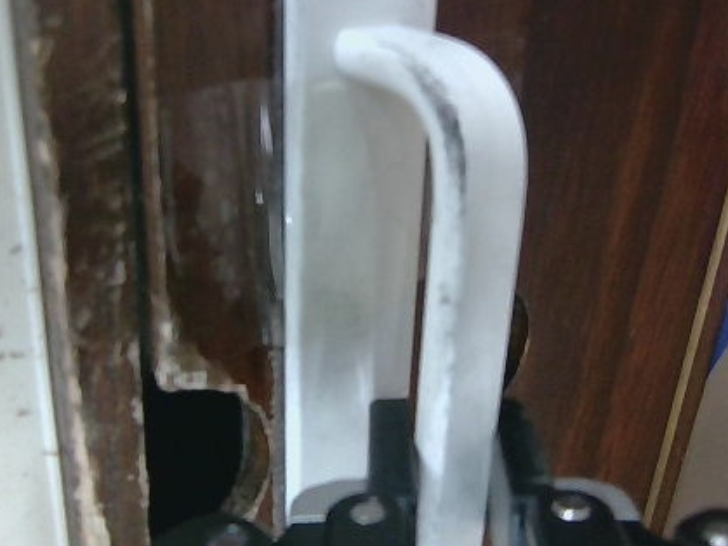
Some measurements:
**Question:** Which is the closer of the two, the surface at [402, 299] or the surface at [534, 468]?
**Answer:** the surface at [534, 468]

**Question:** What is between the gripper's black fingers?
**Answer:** A white handle.

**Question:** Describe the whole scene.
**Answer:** A worn white handle on a white plate is mounted on a dark brown, wood-grained door or panel, seen up close. The black parts of a gripper reach in from the bottom, on either side of the handle. To the left, the brown surface is chipped along its edges and has a dark, ragged hole near the bottom.

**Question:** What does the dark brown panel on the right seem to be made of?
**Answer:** It seems to be made of wood, or something with a wood-grain finish.

